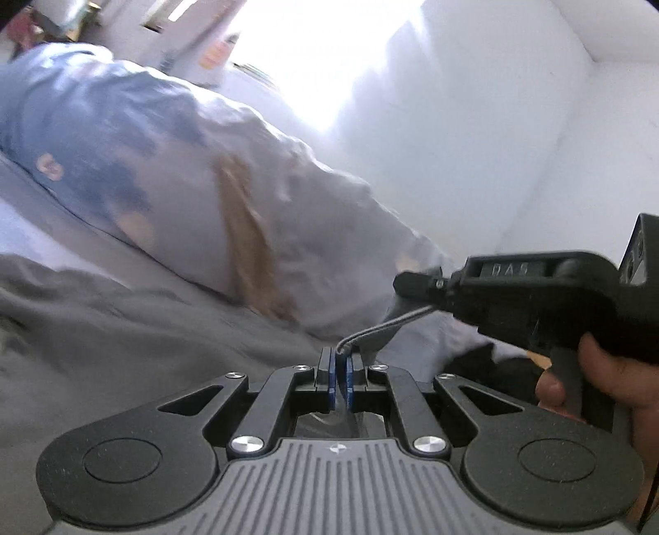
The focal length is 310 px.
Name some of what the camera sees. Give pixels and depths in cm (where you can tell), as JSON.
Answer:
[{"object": "bed", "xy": [25, 231]}, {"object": "grey garment", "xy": [103, 329], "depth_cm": 22.3}]

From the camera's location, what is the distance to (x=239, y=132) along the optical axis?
0.49m

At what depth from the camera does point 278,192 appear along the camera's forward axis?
1.691ft

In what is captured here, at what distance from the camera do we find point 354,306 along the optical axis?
0.62 metres

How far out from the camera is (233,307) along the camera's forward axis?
480 millimetres

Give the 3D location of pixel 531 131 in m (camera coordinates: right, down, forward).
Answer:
(1.009, -0.798, 1.256)

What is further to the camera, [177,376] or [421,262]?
[421,262]

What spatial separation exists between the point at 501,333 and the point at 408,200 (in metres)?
1.15

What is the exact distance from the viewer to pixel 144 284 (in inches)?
14.86

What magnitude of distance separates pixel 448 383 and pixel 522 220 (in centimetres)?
162.1

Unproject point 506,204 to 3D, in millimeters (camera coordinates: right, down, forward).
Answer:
(846, -394, 1377)

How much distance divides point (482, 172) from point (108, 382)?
1519mm

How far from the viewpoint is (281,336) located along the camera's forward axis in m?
0.37

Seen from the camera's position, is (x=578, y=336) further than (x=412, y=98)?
No

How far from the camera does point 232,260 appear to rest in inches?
18.09

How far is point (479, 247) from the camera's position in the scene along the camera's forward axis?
4.687 feet

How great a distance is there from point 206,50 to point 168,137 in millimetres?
723

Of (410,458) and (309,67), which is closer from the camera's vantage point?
(410,458)
